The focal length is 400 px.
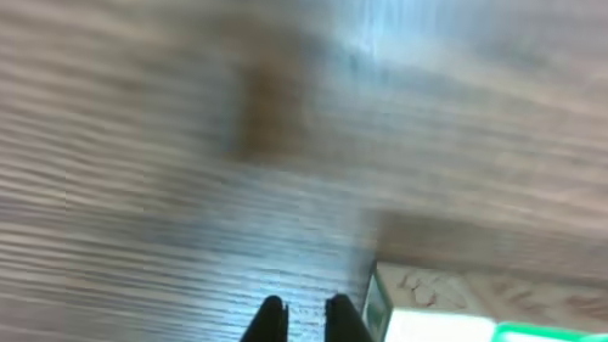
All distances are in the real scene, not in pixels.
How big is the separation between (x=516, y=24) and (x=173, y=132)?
0.112 m

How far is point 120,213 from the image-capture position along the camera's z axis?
0.434 feet

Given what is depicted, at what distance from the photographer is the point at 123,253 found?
0.136m

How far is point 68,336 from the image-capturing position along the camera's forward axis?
14.3cm

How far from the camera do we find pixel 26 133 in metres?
0.125

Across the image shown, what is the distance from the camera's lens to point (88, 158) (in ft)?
0.417

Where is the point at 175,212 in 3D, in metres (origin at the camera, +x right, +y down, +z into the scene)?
(-0.043, 0.014, 0.133)

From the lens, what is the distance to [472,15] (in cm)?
12.0

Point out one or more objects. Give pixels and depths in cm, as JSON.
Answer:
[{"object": "pale block", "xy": [433, 321], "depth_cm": 11.0}]

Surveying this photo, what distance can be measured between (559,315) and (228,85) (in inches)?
4.94

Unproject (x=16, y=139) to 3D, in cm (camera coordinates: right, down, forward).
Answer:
(-9.2, -1.0, 12.5)

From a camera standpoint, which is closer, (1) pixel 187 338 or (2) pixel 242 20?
(2) pixel 242 20

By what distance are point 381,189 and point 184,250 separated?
7.1 cm

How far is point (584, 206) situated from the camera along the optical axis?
0.448 ft

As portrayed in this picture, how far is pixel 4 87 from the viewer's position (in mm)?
121

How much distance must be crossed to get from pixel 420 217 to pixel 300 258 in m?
0.044
